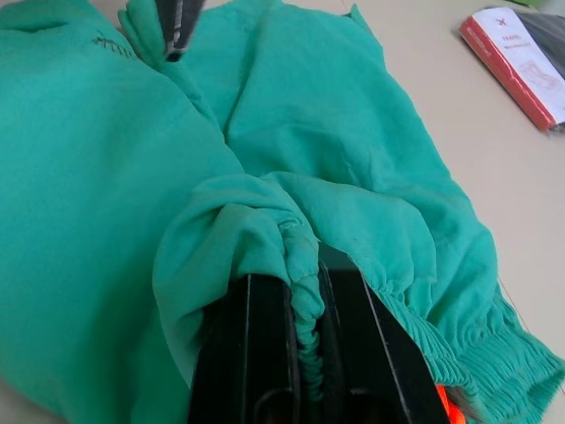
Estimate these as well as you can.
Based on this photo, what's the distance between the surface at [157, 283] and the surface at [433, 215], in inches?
5.7

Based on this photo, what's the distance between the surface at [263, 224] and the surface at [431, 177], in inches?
7.0

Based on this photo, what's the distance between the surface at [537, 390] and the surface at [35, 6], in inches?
11.8

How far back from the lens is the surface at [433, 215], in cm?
18.8

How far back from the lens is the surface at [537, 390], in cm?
17.0

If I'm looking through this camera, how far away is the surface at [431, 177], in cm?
22.8

